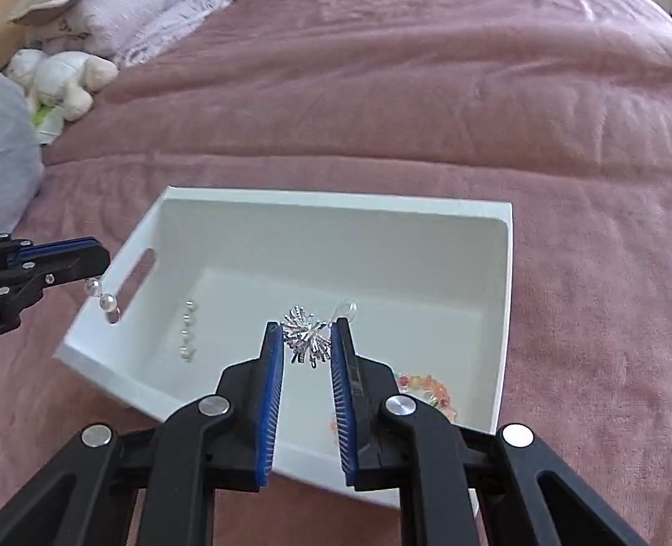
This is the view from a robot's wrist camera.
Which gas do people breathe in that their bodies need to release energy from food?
Oxygen
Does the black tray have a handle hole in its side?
Yes, but the tray is white
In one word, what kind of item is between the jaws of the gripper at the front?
Jewellery
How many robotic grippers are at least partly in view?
Two grippers
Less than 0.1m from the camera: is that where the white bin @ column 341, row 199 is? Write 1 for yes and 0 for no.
0
